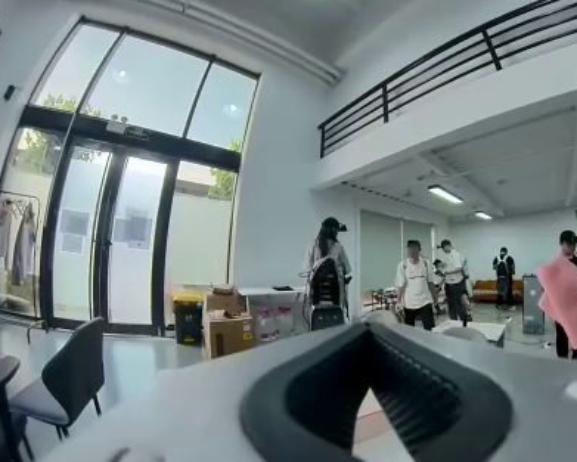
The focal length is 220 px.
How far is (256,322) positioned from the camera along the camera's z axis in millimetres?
2552

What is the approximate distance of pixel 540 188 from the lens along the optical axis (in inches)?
93.32

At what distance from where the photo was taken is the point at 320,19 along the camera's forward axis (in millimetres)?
3194

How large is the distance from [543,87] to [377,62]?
8.551 ft

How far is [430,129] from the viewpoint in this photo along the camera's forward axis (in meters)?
1.731

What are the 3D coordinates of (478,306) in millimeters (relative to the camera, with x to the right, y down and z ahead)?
(4315, 1939, 3875)

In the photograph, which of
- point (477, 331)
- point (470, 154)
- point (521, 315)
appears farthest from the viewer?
point (521, 315)

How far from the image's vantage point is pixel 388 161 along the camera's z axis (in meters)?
2.349

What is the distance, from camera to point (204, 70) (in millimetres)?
3279

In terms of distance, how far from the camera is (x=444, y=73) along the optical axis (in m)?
1.703

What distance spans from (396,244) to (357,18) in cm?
467.7

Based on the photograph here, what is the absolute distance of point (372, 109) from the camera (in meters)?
2.660

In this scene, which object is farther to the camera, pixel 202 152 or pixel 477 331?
pixel 202 152

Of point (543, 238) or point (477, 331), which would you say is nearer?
point (477, 331)

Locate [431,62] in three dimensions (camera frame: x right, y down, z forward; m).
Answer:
(1.579, -2.079, 1.880)

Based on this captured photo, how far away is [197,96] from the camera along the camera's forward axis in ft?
10.576

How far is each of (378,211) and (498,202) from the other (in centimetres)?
291.0

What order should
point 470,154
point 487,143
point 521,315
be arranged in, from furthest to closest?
point 521,315 → point 470,154 → point 487,143

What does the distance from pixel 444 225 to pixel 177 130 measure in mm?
6101

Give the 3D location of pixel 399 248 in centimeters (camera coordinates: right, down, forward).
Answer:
(245.8, 43.8, 460.6)

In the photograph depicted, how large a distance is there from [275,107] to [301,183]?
4.565 feet

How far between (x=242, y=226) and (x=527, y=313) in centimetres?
466.3

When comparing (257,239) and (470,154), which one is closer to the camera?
(470,154)
